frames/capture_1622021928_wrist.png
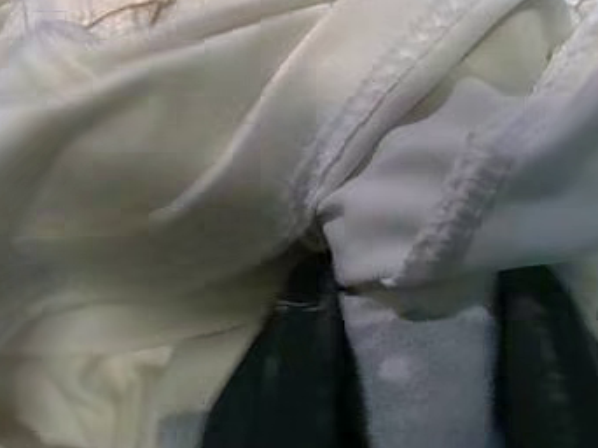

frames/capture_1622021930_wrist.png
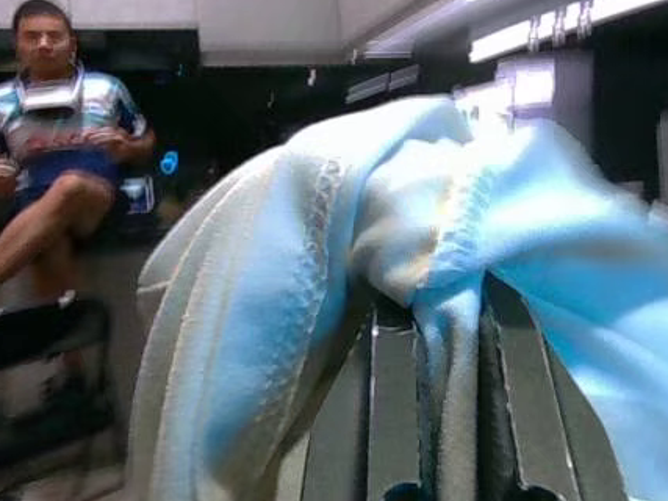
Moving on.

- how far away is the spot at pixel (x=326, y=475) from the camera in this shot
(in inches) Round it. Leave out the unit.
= 3
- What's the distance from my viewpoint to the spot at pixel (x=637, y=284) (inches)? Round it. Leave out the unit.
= 4
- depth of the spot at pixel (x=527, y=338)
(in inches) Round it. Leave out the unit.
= 3
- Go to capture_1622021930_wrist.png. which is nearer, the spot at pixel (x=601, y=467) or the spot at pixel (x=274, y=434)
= spot at pixel (x=601, y=467)
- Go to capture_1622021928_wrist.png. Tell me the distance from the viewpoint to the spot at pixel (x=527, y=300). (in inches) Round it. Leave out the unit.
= 3
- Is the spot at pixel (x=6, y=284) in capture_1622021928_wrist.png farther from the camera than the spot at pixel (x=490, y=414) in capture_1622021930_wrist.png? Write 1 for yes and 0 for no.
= 1
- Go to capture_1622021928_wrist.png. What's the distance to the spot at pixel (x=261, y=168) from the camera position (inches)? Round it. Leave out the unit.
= 3
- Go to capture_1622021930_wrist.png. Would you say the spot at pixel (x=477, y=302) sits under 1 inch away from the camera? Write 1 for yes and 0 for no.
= 0
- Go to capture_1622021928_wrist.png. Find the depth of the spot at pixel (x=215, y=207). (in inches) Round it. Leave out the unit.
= 3
